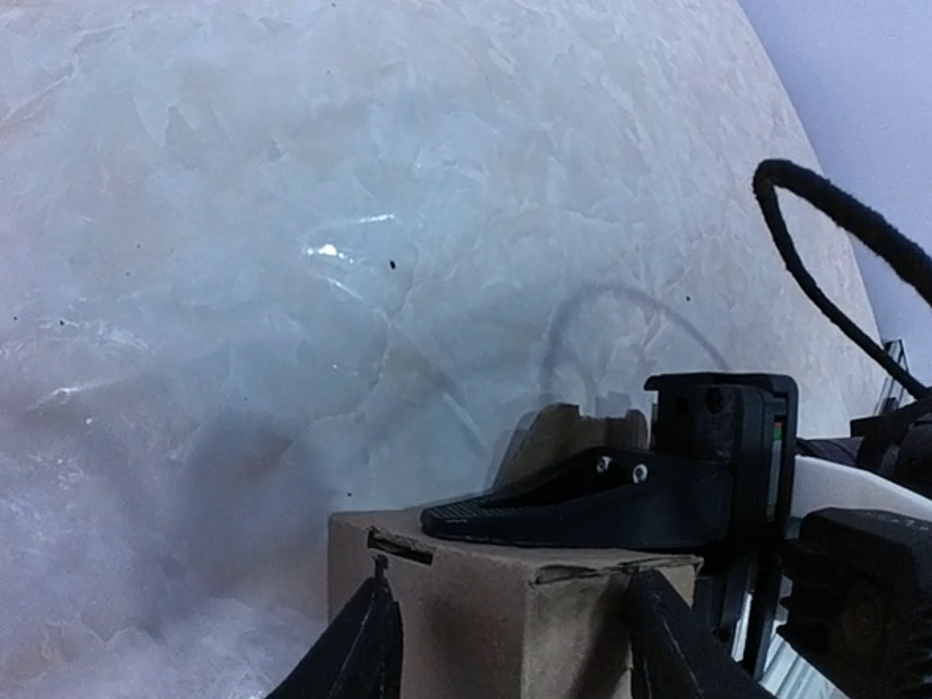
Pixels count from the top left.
The separation between the fingertips and the box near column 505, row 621 measures 7mm.
